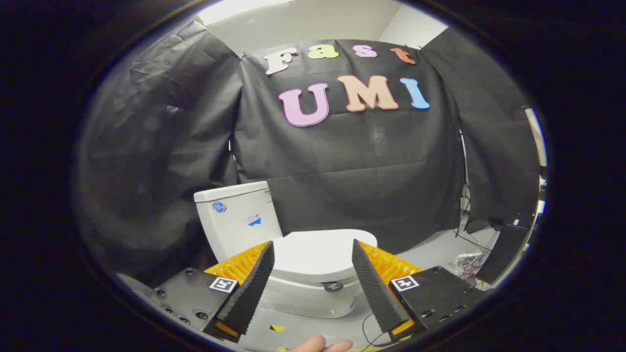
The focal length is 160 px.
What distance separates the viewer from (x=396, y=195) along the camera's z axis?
2.616 ft

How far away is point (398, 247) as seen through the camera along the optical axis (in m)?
0.825

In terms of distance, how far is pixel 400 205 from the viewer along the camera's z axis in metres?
0.801

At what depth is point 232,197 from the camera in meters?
0.510

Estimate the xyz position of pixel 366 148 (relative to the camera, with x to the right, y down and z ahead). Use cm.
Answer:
(26.1, -20.3, 80.0)

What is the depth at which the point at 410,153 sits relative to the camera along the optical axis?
2.513 feet

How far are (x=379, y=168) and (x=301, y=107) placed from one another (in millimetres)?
586

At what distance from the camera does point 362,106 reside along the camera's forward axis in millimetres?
765

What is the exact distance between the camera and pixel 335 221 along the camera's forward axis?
2.801 ft

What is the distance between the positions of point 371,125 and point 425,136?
1.128ft

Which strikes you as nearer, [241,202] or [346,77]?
[241,202]

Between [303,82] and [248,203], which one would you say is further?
[303,82]

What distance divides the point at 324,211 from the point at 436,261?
720 mm

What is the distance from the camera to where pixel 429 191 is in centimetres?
77.5

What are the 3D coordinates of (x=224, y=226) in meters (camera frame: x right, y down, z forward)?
(-0.307, 0.166, 0.450)

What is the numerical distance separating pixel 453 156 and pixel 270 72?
139.4 cm

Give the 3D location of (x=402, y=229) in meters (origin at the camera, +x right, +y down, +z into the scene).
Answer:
(0.502, 0.318, 0.813)

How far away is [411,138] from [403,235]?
2.136ft

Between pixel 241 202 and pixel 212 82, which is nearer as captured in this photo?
pixel 241 202

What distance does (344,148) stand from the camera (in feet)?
2.675

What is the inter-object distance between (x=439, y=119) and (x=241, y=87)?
4.452 ft
